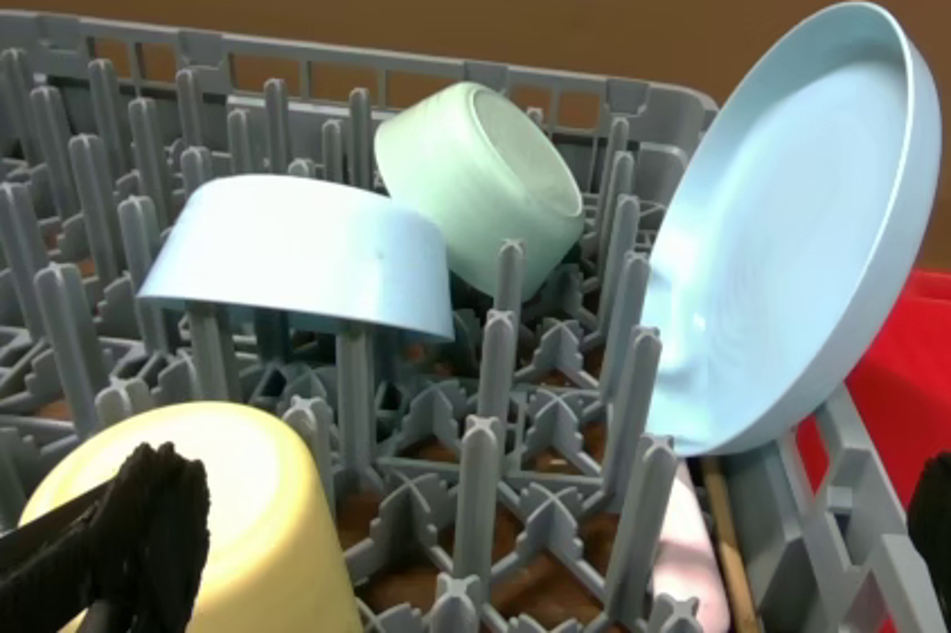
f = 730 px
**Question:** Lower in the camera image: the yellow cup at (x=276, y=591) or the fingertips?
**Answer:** In the camera image, the yellow cup at (x=276, y=591) appears lower than the fingertips.

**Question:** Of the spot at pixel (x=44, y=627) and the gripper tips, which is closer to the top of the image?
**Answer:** The gripper tips are nearer the top of the image than the spot at pixel (x=44, y=627).

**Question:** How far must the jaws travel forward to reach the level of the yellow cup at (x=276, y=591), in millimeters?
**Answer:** Around 28 mm to go.

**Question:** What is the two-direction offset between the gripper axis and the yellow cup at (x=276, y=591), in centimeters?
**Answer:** You'd move 6 cm left and 6 cm down.

